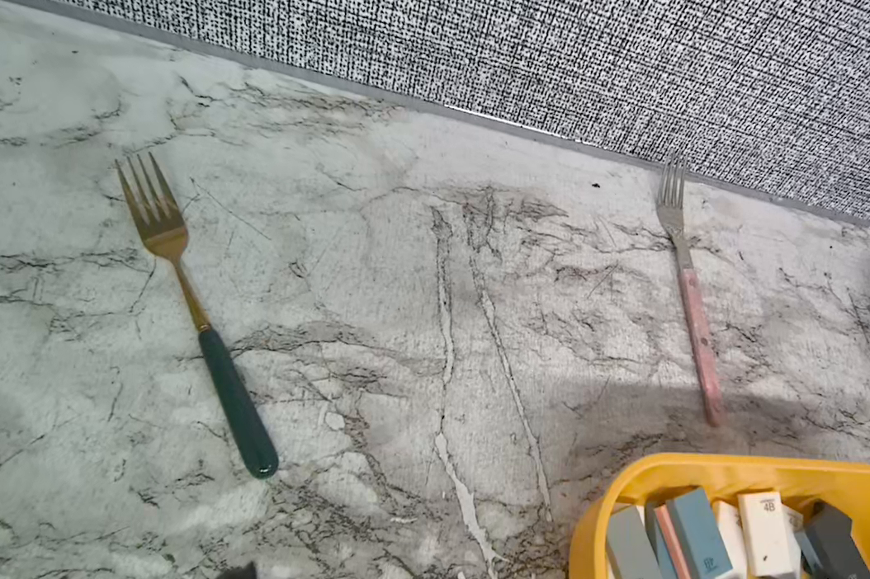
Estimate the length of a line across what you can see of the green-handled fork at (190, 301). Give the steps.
Physical span ≈ 19.8 cm
Endpoints: (134, 158), (260, 477)
Span in pixels = √((260 − 134)² + (477 − 158)²) = 343 px
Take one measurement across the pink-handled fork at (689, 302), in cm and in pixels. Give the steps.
Physical span ≈ 20.8 cm
Endpoints: (665, 165), (711, 425)
Span in pixels = √((711 − 665)² + (425 − 165)²) = 264 px
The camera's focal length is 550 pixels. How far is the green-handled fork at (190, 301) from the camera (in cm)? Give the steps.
Distance from the camera = focal length × physical span ÷ span in pixels = 550 × 19.8 ÷ 343 = 31.7 cm
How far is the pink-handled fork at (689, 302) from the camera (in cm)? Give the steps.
Distance from the camera = focal length × physical span ÷ span in pixels = 550 × 20.8 ÷ 264 = 43.3 cm
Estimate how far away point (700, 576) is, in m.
0.31
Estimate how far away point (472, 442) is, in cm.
32.8
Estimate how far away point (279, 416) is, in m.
0.30
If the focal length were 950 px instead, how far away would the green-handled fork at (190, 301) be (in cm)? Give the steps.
Distance from the camera = focal length × physical span ÷ span in pixels = 950 × 19.8 ÷ 343 = 54.8 cm
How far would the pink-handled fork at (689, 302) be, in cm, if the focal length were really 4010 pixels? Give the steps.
Distance from the camera = focal length × physical span ÷ span in pixels = 4010 × 20.8 ÷ 264 = 315.9 cm
